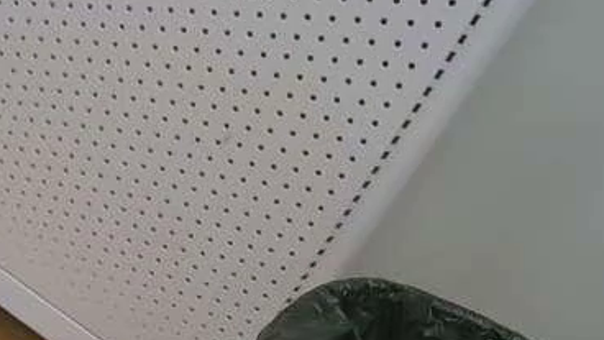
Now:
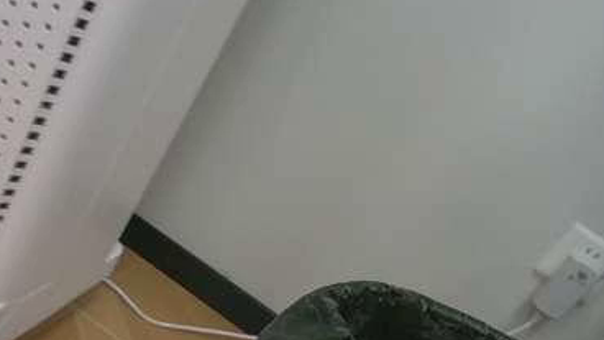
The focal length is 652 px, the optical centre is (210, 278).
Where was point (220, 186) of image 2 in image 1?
[385, 231]
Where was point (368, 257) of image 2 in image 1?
[540, 299]
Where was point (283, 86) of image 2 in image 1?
[455, 135]
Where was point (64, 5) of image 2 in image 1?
[372, 140]
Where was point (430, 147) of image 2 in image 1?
out of view
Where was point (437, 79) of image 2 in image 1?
out of view
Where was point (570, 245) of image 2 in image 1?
out of view
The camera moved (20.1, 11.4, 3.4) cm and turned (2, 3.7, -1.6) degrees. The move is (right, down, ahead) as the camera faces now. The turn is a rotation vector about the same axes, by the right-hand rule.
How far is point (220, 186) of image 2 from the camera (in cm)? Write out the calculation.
Match in image 1: (385, 231)
Lens distortion: small
Without the rotation = (385, 231) rotated by (-2, -3.7, 1.6) degrees = (341, 259)
Shift in x = 341 - 220 = 121 px
Pixels from centre = 341 - 210 = 131 px
Depth = (focal length * move right - pixels from centre * move ahead) / shift = (652 * 20.1 - 131 * 3.4) / 121 = (13105.2 - 445.4) / 121 = 12659.8 / 121 = 104.6 cm
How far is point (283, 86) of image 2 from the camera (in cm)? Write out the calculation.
Match in image 1: (455, 135)
Lens distortion: small
Without the rotation = (455, 135) rotated by (-2, -3.7, 1.6) degrees = (410, 168)
Shift in x = 410 - 283 = 127 px
Pixels from centre = 410 - 210 = 200 px
Depth = (focal length * move right - pixels from centre * move ahead) / shift = (652 * 20.1 - 200 * 3.4) / 127 = (13105.2 - 680) / 127 = 12425.2 / 127 = 97.8 cm
